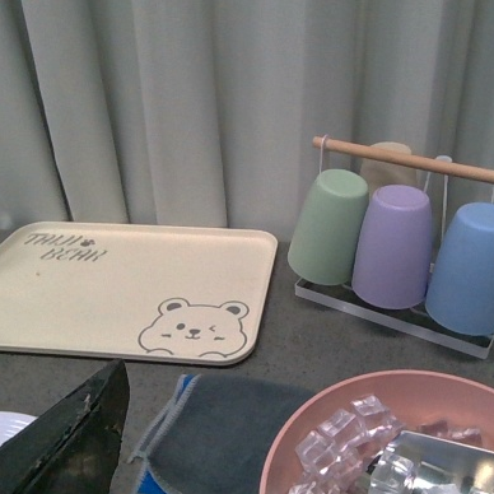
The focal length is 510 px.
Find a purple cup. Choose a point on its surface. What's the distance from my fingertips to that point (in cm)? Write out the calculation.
Where the fingertips would meet: at (324, 372), depth: about 10.0 cm
Purple cup: at (392, 259), depth: about 47.9 cm
Forward = object depth - fingertip depth = 47.9 - 10.0 = 37.9 cm
Right of the fingertips: about 9.4 cm
Down from the fingertips: about -2.2 cm
Straight-line distance = sqrt(forward^2 + right^2 + down^2) = sqrt(37.9^2 + 9.4^2 + (-2.2)^2) = 39.1 cm
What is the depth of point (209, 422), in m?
0.430
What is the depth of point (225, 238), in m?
0.732
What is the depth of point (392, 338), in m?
0.547
